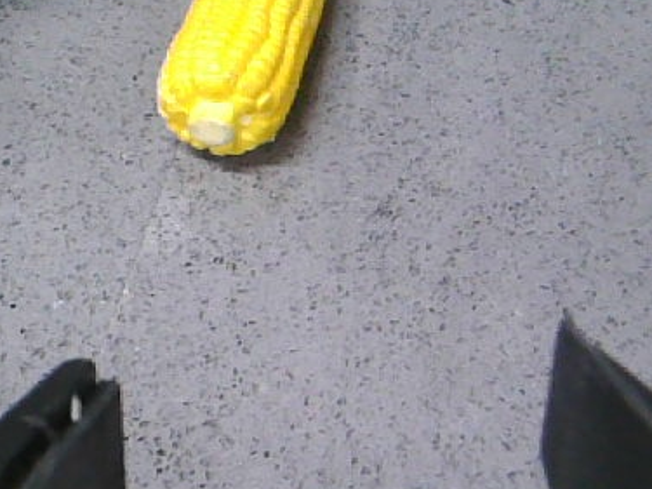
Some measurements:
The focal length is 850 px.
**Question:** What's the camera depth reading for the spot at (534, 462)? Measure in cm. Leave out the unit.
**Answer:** 27.0

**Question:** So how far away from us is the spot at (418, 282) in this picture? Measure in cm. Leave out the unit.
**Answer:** 30.4

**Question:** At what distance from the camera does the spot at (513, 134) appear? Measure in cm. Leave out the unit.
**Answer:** 34.4

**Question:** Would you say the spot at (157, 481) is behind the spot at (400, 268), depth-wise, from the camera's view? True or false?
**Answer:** false

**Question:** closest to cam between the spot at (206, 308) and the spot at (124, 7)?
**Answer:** spot at (206, 308)

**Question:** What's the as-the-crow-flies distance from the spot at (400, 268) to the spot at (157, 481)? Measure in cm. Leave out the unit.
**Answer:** 10.8

